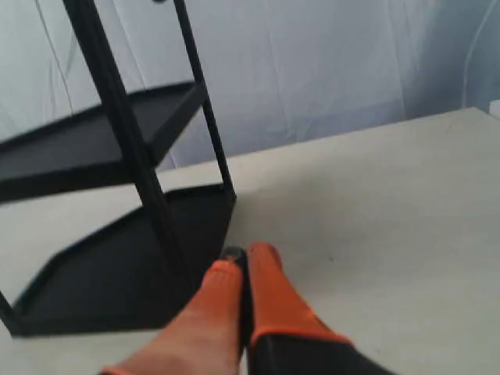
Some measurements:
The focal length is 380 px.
### What is the depth gap between the gripper fingertips and the rack at (129, 276), along the approach direction only?
approximately 27.1 cm

### Which way is the rack at (129, 276) from the gripper, left or right?
left

